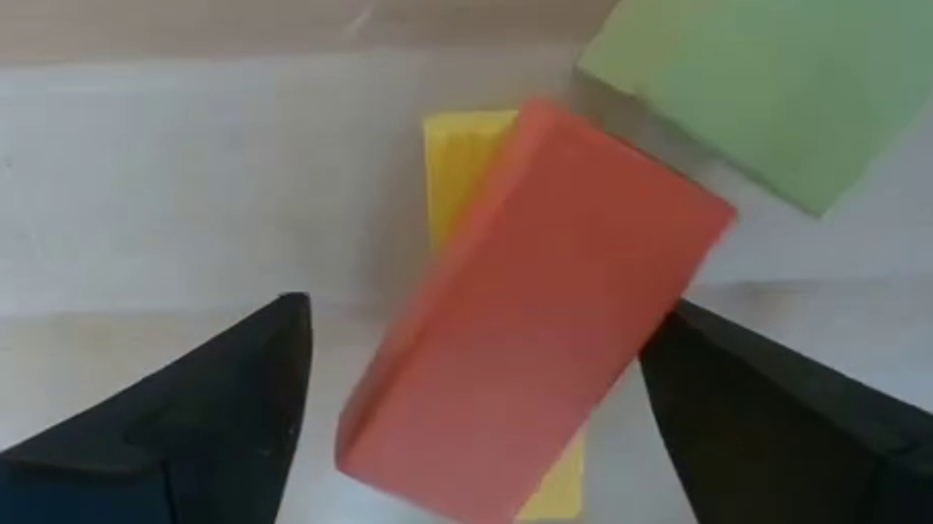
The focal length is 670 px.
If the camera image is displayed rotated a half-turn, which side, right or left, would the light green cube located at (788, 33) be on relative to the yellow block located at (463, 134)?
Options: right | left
left

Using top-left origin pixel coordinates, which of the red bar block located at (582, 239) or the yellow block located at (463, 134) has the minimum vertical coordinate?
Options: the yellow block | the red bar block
the yellow block

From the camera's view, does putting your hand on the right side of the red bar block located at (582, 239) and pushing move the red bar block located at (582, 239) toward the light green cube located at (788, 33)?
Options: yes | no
no

